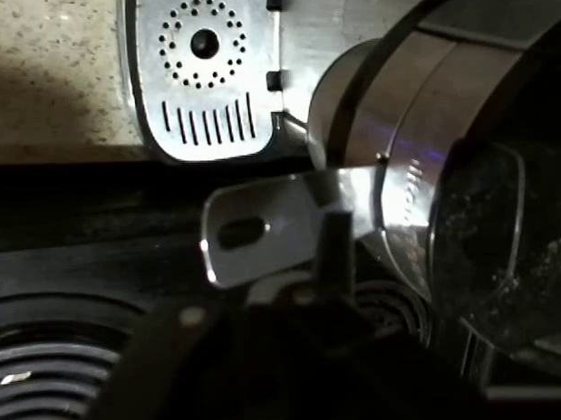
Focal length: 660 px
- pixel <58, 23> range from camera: 40cm
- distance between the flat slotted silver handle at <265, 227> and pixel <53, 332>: 27cm
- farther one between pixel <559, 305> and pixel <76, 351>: pixel <76, 351>
